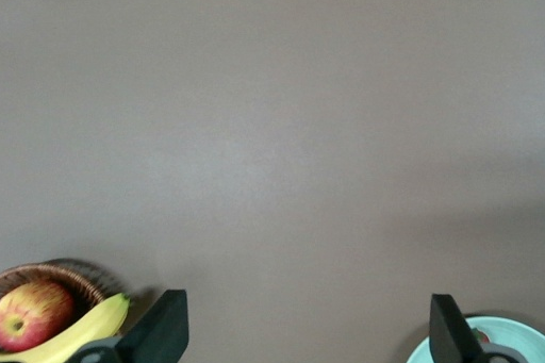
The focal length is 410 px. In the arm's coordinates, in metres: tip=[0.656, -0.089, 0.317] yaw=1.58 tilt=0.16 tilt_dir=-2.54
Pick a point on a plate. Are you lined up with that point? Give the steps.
Plate: at (525, 339)
Where the gripper would land: (352, 226)
Error right in the image ~ 0.190 m
Error up in the image ~ -0.125 m
Image right, in the arm's axes = (cos(yaw), sin(yaw)) = (cos(1.58), sin(1.58)) = (-0.009, 1.000)
Image up, in the arm's axes = (-sin(yaw), cos(yaw)) = (-1.000, -0.009)
Move = error right * image right + error up * image up = 0.190 * (-0.009, 1.000) + (-0.125) * (-1.000, -0.009) = (0.123, 0.191) m
Goal = tip + move = (0.656, -0.089) + (0.123, 0.191) = (0.779, 0.102) m
Distance to move = sqrt(0.123**2 + 0.191**2) = 0.227 m
Lined up (within 0.02 m)? 0.227 >= 0.02, so no
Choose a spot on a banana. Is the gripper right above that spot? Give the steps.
Banana: at (83, 330)
Where the gripper would land: (352, 226)
Error right in the image ~ -0.285 m
Error up in the image ~ -0.103 m
Image right, in the arm's axes = (cos(yaw), sin(yaw)) = (cos(1.58), sin(1.58)) = (-0.009, 1.000)
Image up, in the arm's axes = (-sin(yaw), cos(yaw)) = (-1.000, -0.009)
Move = error right * image right + error up * image up = -0.285 * (-0.009, 1.000) + (-0.103) * (-1.000, -0.009) = (0.106, -0.284) m
Goal = tip + move = (0.656, -0.089) + (0.106, -0.284) = (0.762, -0.373) m
Distance to move = sqrt(0.106**2 + (-0.284)**2) = 0.303 m
Lined up (within 0.02 m)? 0.303 >= 0.02, so no
